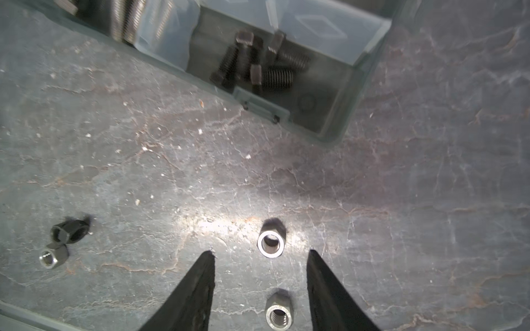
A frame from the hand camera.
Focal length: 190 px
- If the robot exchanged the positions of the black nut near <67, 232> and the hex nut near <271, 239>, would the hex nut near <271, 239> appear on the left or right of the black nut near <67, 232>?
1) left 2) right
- 1) left
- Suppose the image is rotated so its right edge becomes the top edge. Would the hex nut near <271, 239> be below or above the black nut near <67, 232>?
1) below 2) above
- 2) above
